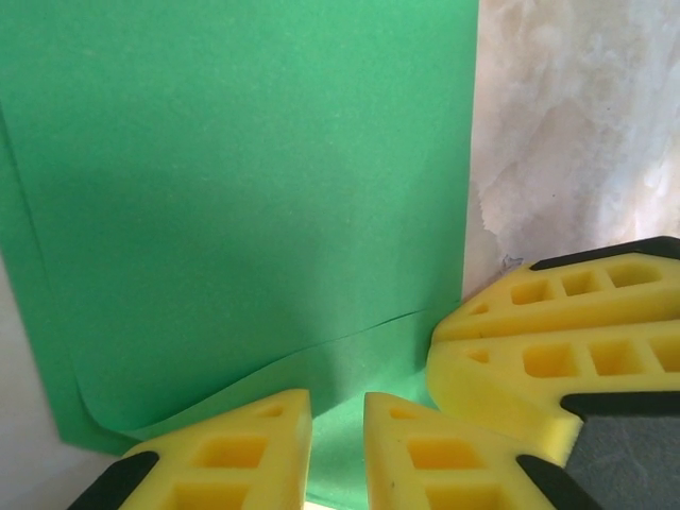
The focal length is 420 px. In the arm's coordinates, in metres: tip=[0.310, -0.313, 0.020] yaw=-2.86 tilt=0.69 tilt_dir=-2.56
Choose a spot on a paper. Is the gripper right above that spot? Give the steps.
Paper: pixel (245, 191)
Where the gripper would land: (321, 399)
Error right in the image ≈ -0.017 m
Error up in the image ≈ 0.050 m
Image right, in the arm's axes = (cos(yaw), sin(yaw)) = (cos(-2.86), sin(-2.86)) = (-0.961, -0.278)
Image up, in the arm's axes = (-sin(yaw), cos(yaw)) = (0.278, -0.961)
Move = error right * image right + error up * image up = -0.017 * (-0.961, -0.278) + 0.050 * (0.278, -0.961) = (0.030, -0.043) m
Target = tip + move = (0.310, -0.313) + (0.030, -0.043) = (0.340, -0.356) m
Distance to move = sqrt(0.030^2 + (-0.043)^2) = 0.052 m
Lined up (within 0.02 m)? 0.052 >= 0.02, so no
